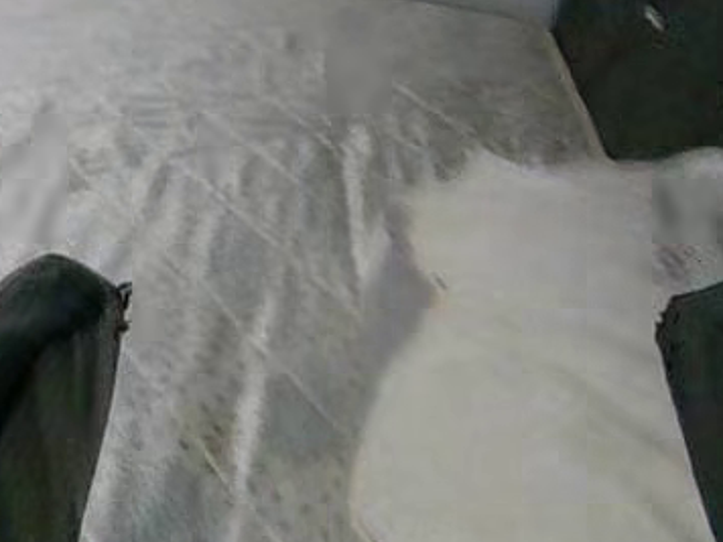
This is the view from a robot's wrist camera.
What's the range from the camera to the white pillow at column 571, row 459? No need to be exact. Answer in a sentence.
From the viewpoint of this photo, the white pillow at column 571, row 459 is 40 centimetres away.
Estimate the distance between the camera and the point at column 600, row 305. No need to be exact. Answer in a sentence.
The point at column 600, row 305 appears at a camera distance of 48 centimetres.
What's the camera's distance to the point at column 238, row 100? No need to be exact. Answer in a sentence.
The camera depth at the point at column 238, row 100 is 98 centimetres.
How far is the point at column 258, row 370 from me, looking through this camera? No need to be exact. Answer in a sentence.
The distance between the camera and the point at column 258, row 370 comes out to 63 centimetres.
what depth is the point at column 561, row 311 at
No need to be exact. Answer in a sentence.
The camera depth at the point at column 561, row 311 is 48 centimetres.
Relative to the camera, is the point at column 76, row 486 farther off than the point at column 226, row 392? Answer yes or no.
no
